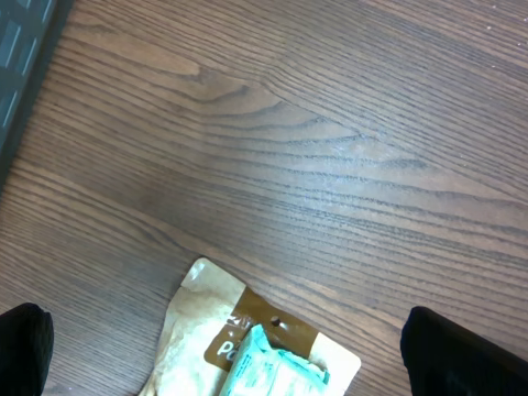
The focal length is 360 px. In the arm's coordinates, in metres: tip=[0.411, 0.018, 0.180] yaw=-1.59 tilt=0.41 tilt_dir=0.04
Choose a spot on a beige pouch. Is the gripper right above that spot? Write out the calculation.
Beige pouch: pixel (218, 308)
Going straight down, the gripper lands at: (224, 232)
Error right in the picture ≈ -0.004 m
Error up in the picture ≈ -0.055 m
Picture right, in the arm's axes = (cos(yaw), sin(yaw)) = (cos(-1.59), sin(-1.59)) = (-0.019, -1.000)
Picture up, in the arm's axes = (-sin(yaw), cos(yaw)) = (1.000, -0.019)
Move = error right × picture right + error up × picture up = -0.004 × (-0.019, -1.000) + (-0.055) × (1.000, -0.019) = (-0.055, 0.005) m
Goal = tip + move = (0.411, 0.018) + (-0.055, 0.005) = (0.356, 0.023) m
Length of the move = √((-0.055)² + 0.005²) = 0.055 m
Lined up (within 0.02 m)? 0.055 ≥ 0.02, so no
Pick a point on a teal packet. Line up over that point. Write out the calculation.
Teal packet: pixel (272, 373)
Going straight down, the gripper lands at: (224, 232)
Error right in the picture ≈ 0.034 m
Error up in the picture ≈ -0.094 m
Picture right, in the arm's axes = (cos(yaw), sin(yaw)) = (cos(-1.59), sin(-1.59)) = (-0.019, -1.000)
Picture up, in the arm's axes = (-sin(yaw), cos(yaw)) = (1.000, -0.019)
Move = error right × picture right + error up × picture up = 0.034 × (-0.019, -1.000) + (-0.094) × (1.000, -0.019) = (-0.095, -0.032) m
Goal = tip + move = (0.411, 0.018) + (-0.095, -0.032) = (0.316, -0.014) m
Length of the move = √((-0.095)² + (-0.032)²) = 0.100 m
Already lined up (within 0.02 m)? 0.100 ≥ 0.02, so no
